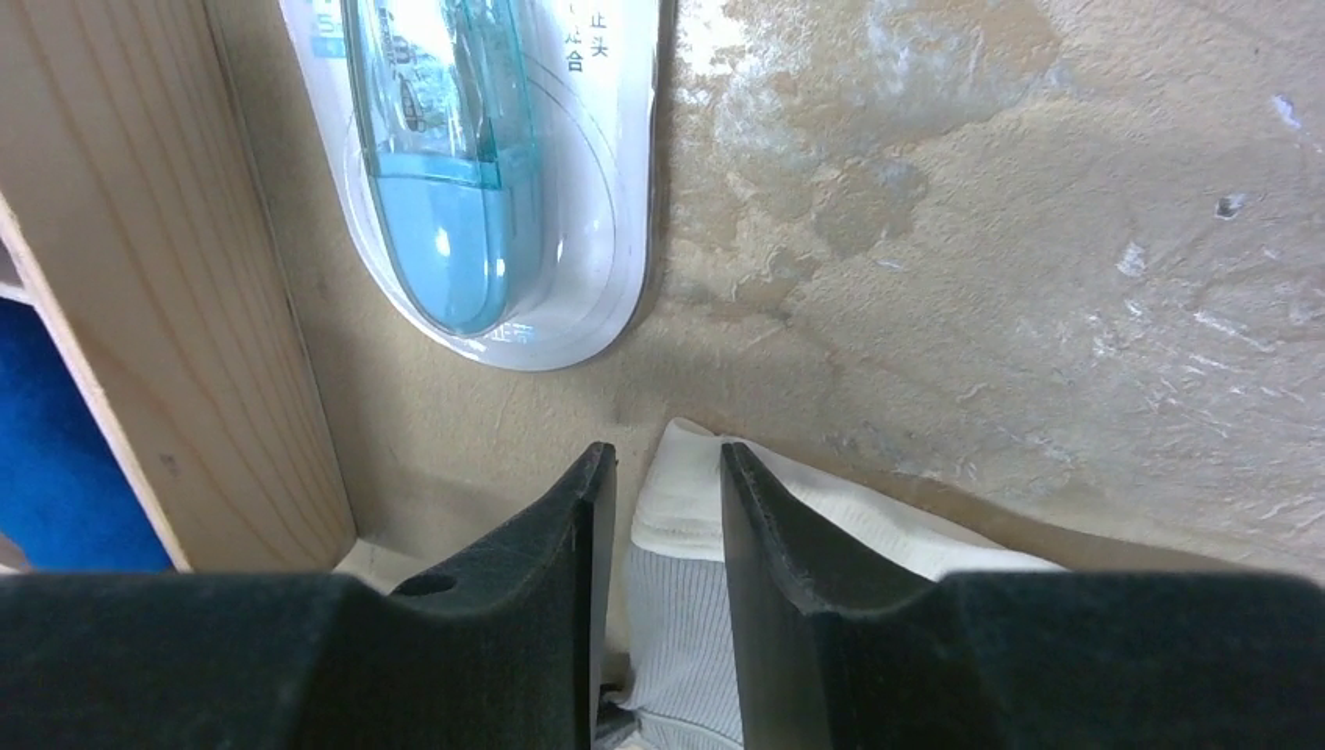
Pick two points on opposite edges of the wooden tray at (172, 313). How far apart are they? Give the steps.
True span ≈ 4.7 cm
Edge pixels: (42, 319), (274, 253)
Span in pixels = sqrt((274 - 42)^2 + (319 - 253)^2) = 241 px
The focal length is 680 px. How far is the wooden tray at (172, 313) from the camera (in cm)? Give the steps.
Distance = focal length * true span / span in pixels = 680 * 4.7 / 241 = 13.3 cm
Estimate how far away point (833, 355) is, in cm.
13.3
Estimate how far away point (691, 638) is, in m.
0.20
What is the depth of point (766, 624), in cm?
7.9
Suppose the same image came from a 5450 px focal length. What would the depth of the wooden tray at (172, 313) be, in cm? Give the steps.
Distance = focal length * true span / span in pixels = 5450 * 4.7 / 241 = 106.3 cm
